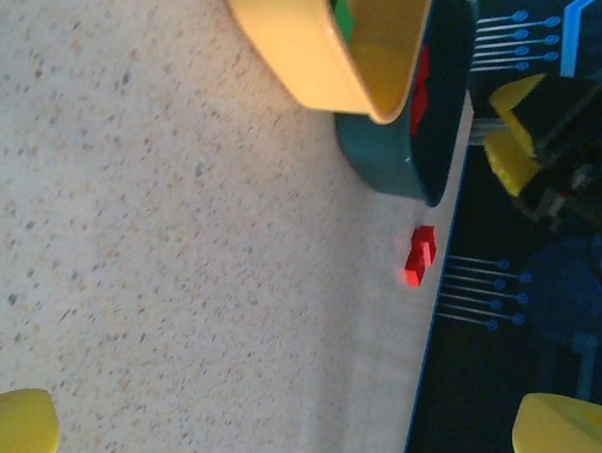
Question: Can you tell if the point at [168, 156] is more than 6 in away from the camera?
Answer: Yes

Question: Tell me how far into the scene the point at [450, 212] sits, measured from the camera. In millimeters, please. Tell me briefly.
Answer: In camera coordinates, the point at [450, 212] has a depth of 830 mm.

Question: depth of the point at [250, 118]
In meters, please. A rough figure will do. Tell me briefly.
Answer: The distance between the lens and the point at [250, 118] is 0.29 m.

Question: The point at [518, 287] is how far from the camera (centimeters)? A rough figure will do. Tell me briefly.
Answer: The distance from the camera to the point at [518, 287] is 82 cm.

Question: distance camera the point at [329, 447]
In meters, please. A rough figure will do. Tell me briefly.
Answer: The point at [329, 447] appears at a camera distance of 0.47 m.

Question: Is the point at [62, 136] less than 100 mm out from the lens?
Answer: No

